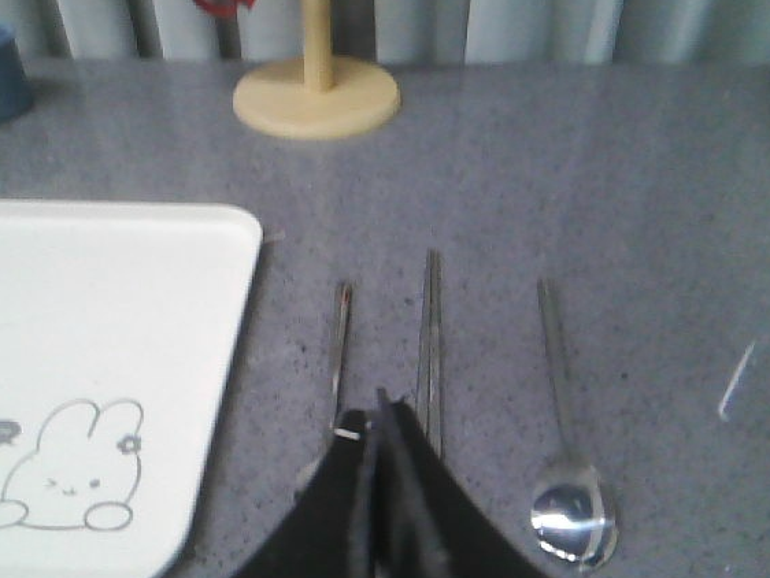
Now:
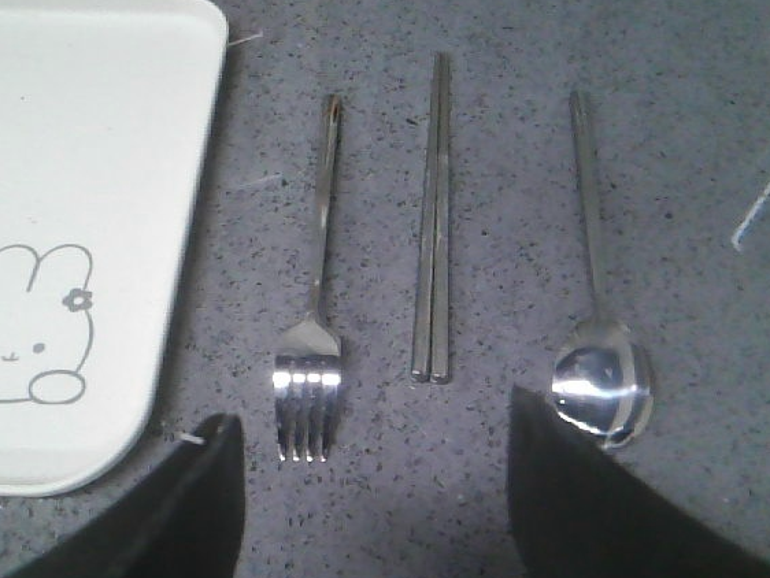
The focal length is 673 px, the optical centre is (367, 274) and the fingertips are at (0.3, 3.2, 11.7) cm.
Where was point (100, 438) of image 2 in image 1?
[143, 559]
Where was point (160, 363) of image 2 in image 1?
[197, 496]
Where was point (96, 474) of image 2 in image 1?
out of view
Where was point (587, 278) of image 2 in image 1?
[557, 426]
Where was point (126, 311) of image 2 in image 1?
[169, 453]
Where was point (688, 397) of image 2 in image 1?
[649, 526]
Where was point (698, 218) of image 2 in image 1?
[649, 378]
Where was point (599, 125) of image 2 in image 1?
[562, 304]
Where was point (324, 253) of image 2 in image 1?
[336, 405]
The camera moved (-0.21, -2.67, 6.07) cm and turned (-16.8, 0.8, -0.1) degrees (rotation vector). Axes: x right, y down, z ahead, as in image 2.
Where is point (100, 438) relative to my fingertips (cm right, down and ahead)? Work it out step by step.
Match in image 1: (143, 559)
Lens distortion: small
Corrected for the turn = (143, 559) rotated by (16.8, -0.8, 0.1) degrees = (149, 347)
Disparity in y = 347 - 438 = -91 px
Pixels from centre = 347 - 274 = 73 px
Depth = (focal length * move down - pixels from centre * move ahead) / disparity = (673 * (-2.67) - 73 * 6.07) / (-91) = (-1796.91 - 443.11) / (-91) = -2240.02 / (-91) = 24.6 cm
Right of the camera: about -9.6 cm
Down from the camera: about 6.0 cm
From the fingertips = (right, down, depth) - fingertips = (-9.6, 6.0, 24.6) - (0.3, 3.2, 11.7) = (-9.9, 2.8, 12.9) cm
Between the fingers? no
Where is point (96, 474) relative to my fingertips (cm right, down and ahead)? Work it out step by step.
Match in image 1: out of view, so can't triangulate
Depth by eye: about 22.5 cm
Right of the camera = (x - centre x) * depth / focal length = (96 - 367) * 22.5 / 673 = -9.1 cm
Down from the camera = (y - centre y) * depth / focal length = (474 - 274) * 22.5 / 673 = 6.7 cm
From the fingertips = (right, down, depth) - fingertips = (-9.1, 6.7, 22.5) - (0.3, 3.2, 11.7) = (-9.4, 3.5, 10.8) cm
Between the fingers? no
